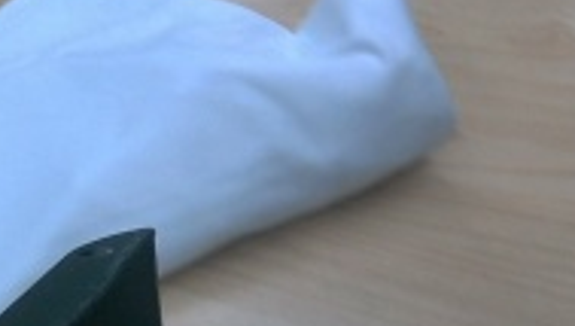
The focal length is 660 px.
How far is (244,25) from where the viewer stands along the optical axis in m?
0.304

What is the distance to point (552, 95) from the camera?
0.255 meters

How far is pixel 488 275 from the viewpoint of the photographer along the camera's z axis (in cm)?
20.5

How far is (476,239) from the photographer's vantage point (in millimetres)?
215

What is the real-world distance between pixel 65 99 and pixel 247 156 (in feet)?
0.240

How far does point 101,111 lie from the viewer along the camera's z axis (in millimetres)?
229

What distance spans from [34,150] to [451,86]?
0.157 metres

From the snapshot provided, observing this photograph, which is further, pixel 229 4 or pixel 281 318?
pixel 229 4

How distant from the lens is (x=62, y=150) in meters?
0.227

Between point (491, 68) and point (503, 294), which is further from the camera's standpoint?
point (491, 68)

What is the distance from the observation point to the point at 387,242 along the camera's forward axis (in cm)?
22.0

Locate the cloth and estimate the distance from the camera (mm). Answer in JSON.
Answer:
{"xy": [86, 150], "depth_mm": 222}

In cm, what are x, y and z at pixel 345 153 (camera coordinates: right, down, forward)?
(1.9, -0.3, 21.3)

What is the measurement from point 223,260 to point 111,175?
0.149 ft

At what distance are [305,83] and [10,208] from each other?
0.344 feet

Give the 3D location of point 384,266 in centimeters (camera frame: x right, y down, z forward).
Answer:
(3.2, 3.4, 21.3)

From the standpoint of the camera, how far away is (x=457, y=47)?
11.11 inches

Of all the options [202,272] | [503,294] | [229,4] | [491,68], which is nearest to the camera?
[503,294]
